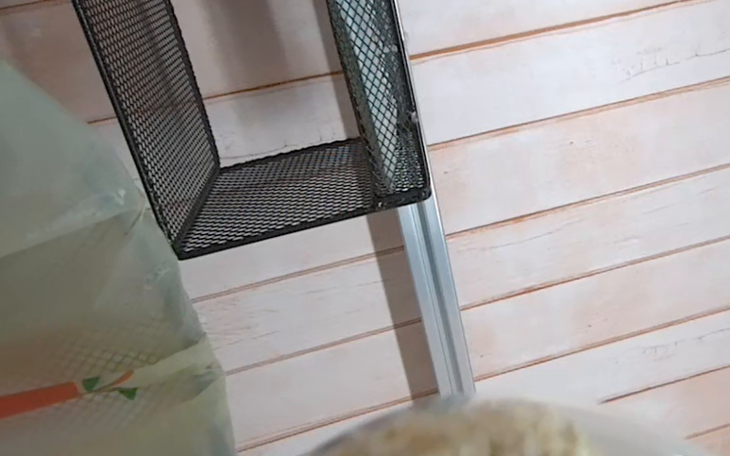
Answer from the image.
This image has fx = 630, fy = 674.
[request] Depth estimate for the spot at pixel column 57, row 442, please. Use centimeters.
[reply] 26
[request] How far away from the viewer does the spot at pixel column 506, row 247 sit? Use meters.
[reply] 0.51
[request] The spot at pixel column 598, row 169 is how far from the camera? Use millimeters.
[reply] 484
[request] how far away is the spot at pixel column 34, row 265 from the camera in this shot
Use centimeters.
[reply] 23
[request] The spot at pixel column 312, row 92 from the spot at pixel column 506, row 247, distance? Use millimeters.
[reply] 191
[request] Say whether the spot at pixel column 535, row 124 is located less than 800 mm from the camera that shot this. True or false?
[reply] true
